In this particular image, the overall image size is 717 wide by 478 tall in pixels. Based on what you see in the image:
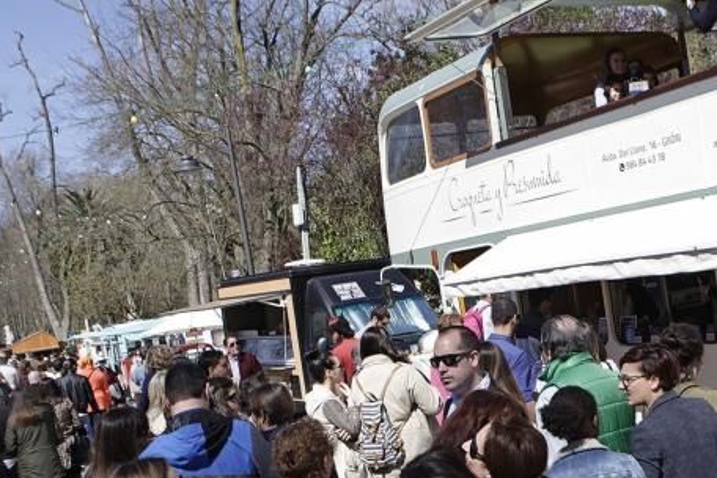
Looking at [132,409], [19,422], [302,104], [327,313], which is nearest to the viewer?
[132,409]

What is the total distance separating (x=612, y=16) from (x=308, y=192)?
9.90m

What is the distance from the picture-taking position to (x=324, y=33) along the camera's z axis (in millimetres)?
31849

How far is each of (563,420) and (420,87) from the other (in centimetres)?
904

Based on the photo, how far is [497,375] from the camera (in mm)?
5671

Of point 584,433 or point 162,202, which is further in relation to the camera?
point 162,202

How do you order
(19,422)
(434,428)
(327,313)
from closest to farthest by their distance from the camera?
1. (434,428)
2. (19,422)
3. (327,313)

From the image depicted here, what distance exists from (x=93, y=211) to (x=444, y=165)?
1706 inches

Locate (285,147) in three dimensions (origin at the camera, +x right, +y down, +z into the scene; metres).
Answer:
(-1.95, -2.51, 30.19)

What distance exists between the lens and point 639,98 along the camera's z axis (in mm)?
8639

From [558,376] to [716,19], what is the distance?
421cm

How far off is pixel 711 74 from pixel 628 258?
1.53m

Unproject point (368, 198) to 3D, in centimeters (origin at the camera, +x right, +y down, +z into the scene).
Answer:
(32, -107, 2897)

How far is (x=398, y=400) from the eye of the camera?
599cm

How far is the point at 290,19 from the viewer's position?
3233cm

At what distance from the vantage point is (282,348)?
52.9 feet

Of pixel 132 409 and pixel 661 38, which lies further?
pixel 661 38

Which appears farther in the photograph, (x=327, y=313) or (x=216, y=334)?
(x=216, y=334)

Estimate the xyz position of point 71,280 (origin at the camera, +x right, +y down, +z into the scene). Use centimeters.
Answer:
(-1371, 215, 5367)

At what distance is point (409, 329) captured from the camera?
43.6 feet

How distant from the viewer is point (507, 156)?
35.2ft

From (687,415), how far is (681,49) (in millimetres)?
7823

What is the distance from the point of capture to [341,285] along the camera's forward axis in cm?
1471
